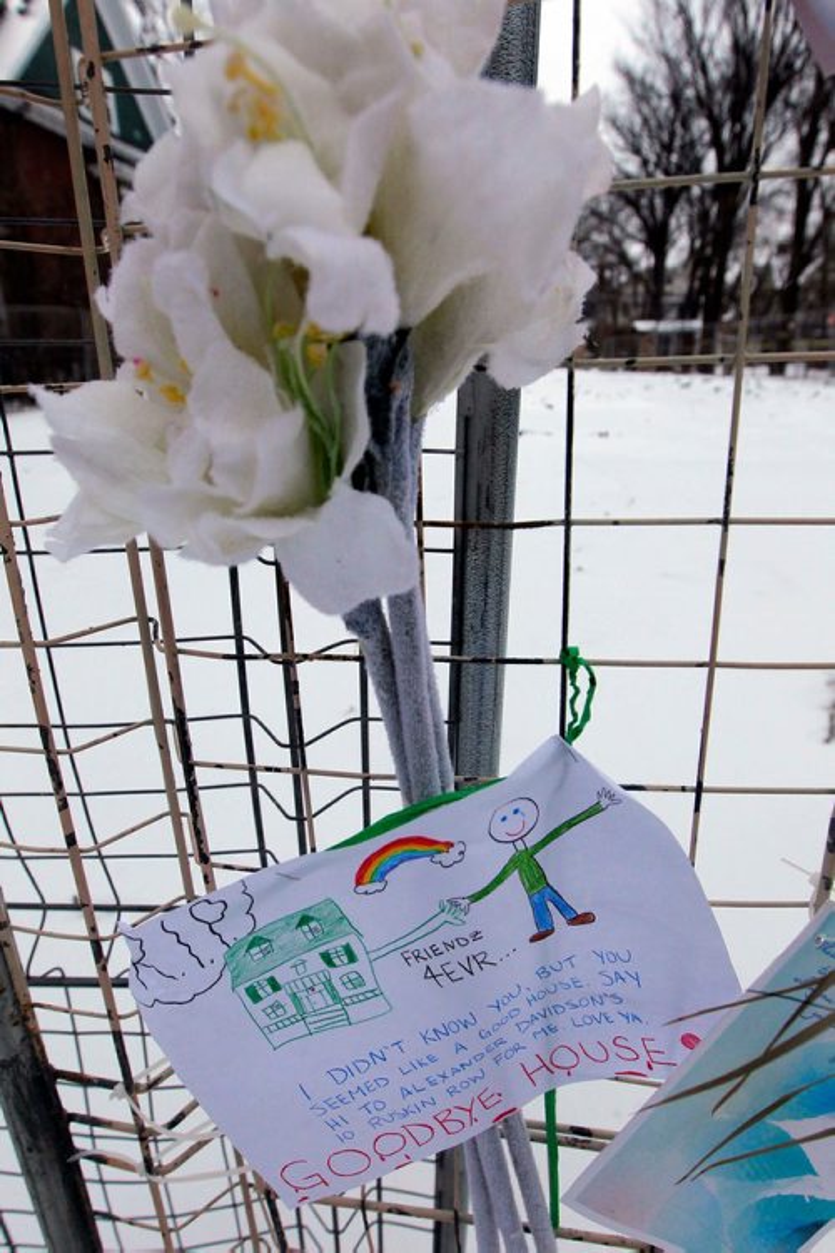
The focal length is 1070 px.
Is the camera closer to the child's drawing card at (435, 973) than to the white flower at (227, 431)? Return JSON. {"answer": false}
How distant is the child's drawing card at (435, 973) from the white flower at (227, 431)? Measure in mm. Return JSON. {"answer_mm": 309}
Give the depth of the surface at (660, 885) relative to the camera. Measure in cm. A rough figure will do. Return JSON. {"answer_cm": 55}
